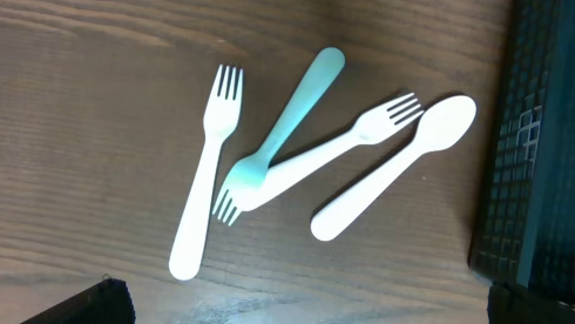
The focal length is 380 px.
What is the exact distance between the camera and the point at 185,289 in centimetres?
28.5

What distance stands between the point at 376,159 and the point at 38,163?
257 mm

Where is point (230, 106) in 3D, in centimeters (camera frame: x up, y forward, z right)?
(4.3, 29.7, -4.4)

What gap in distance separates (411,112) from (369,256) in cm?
11.8

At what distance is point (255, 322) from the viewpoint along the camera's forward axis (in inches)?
11.14

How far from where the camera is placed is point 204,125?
296 mm

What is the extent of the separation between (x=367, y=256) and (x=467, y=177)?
102mm

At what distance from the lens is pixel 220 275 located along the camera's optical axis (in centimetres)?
28.6

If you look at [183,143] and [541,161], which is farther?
[183,143]

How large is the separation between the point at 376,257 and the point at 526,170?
4.77 inches

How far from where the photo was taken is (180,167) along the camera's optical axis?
0.295 m

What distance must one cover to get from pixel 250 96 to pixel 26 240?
19.7 centimetres

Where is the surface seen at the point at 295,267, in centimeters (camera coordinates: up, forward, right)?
(-8.0, 28.8, 0.6)

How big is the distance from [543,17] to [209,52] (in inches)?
9.73

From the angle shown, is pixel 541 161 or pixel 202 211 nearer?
pixel 541 161

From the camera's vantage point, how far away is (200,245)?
28.7 centimetres

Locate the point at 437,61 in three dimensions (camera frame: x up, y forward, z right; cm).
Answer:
(8.2, 30.7, 12.3)

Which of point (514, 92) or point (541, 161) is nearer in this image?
point (541, 161)

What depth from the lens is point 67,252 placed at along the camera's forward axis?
0.287m

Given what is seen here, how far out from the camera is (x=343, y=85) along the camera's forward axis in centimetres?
30.4

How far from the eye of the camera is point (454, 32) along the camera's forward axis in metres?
0.310
